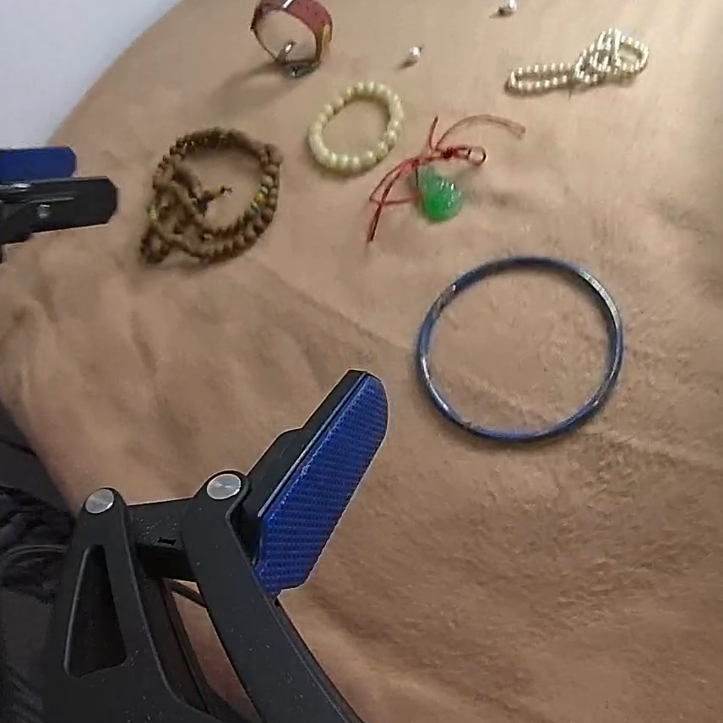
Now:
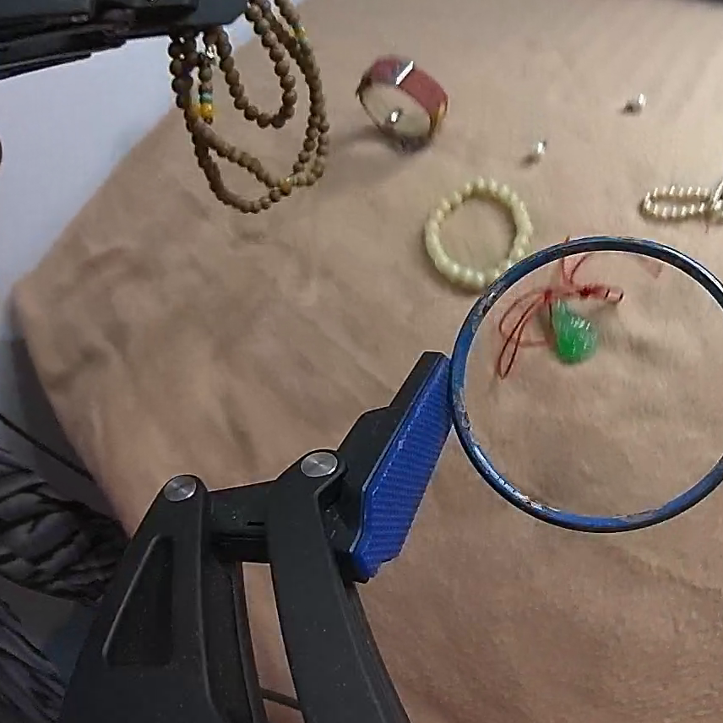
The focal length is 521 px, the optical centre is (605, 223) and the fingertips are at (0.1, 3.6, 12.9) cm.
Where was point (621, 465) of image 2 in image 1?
[485, 309]
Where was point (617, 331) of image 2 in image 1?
[481, 188]
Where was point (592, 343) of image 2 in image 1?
[457, 201]
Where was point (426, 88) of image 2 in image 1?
[311, 11]
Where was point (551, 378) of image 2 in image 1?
[418, 237]
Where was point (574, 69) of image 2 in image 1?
out of view
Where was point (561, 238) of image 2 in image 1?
[430, 118]
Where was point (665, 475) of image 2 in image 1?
[529, 313]
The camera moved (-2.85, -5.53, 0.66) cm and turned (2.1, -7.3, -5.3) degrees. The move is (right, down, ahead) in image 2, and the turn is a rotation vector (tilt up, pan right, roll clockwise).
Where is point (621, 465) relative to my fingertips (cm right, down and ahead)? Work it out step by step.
Same point in image 1: (485, 309)
Lens distortion: too large to triangulate
Depth ≈ 17.8 cm
Right of the camera ≈ 0.6 cm
Down from the camera ≈ 9.0 cm
Offset = (right, down, depth) - fingertips = (0.6, 9.0, 17.8) - (0.1, 3.6, 12.9) = (0.5, 5.4, 4.9) cm
If I closed now, would that point be between the fingertips? no
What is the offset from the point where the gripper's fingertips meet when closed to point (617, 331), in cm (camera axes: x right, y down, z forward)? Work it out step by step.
Same point in image 1: (481, 188)
Lens distortion: small
With the camera's turn undone = (481, 188) rotated by (-2.1, 7.3, 5.3) degrees = (552, 200)
Parallax in y = 200 - 331 = -131 px
Pixels from centre = 200 - 223 = -23 px
Depth = (focal length * move down - pixels from centre * move ahead) / parallax = (521 * (-5.53) - (-23) * 0.66) / (-131) = (-2881.13 - (-15.18)) / (-131) = -2865.95 / (-131) = 21.9 cm
Right of the camera = (x - centre x) * depth / focal length = (617 - 605) * 21.9 / 521 = 0.5 cm
Down from the camera = (y - centre y) * depth / focal length = (331 - 223) * 21.9 / 521 = 4.5 cm
Offset = (right, down, depth) - fingertips = (0.5, 4.5, 21.9) - (0.1, 3.6, 12.9) = (0.4, 0.9, 9.0) cm
If I closed now, would that point be between the fingertips? no
